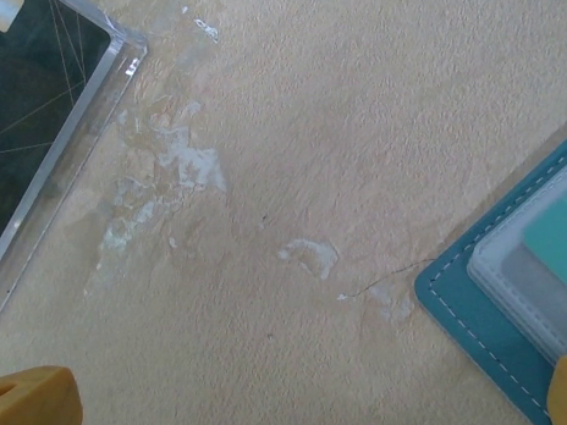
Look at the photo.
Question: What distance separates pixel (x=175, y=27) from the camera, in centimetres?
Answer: Approximately 15.1 centimetres

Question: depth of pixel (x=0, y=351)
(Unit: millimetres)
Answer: Approximately 149 millimetres

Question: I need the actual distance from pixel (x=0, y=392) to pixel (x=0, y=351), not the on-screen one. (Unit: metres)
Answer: Approximately 0.077 metres

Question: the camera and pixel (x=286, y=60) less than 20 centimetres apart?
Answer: Yes

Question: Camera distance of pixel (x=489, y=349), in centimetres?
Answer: Approximately 9.8 centimetres

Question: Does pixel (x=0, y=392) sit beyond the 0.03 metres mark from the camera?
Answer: Yes

